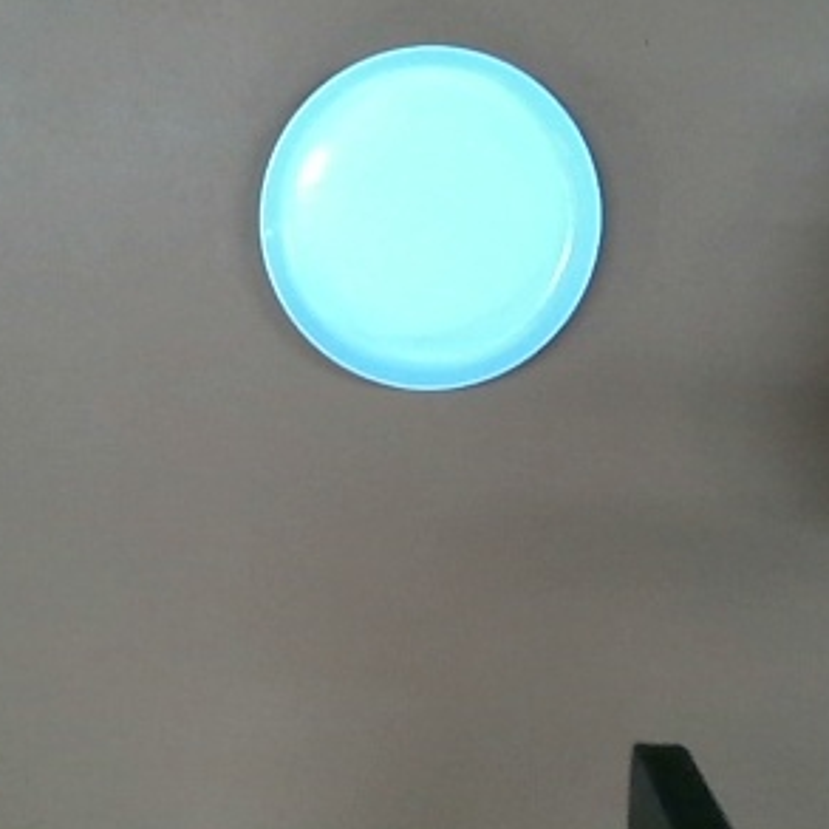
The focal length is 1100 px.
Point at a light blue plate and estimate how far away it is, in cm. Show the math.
Position in the image: (431, 207)
Endpoints: (431, 46), (431, 389)
Size in the image = 389 - 46 = 343 px
Actual size ≈ 18.6 cm
Distance = focal length * actual size / size in the image = 1100 * 18.6 / 343 = 59.7 cm
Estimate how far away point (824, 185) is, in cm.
60.9
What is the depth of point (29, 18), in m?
0.61
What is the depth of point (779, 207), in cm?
61.1
